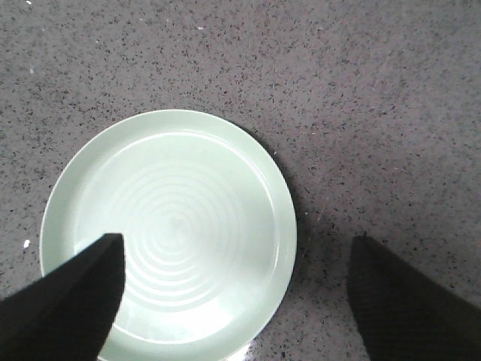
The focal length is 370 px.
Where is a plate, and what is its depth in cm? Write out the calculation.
Position in the image: (180, 204)
Edges: (40, 235), (297, 235)
Span in the image = 297 − 40 = 257 px
True span ≈ 18.6 cm
Distance from the camera = focal length × true span / span in the image = 370 × 18.6 / 257 = 26.8 cm
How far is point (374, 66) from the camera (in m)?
0.31
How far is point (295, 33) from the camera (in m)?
0.32
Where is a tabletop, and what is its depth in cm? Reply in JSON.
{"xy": [376, 90], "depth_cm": 30.5}
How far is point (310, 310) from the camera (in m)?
0.27
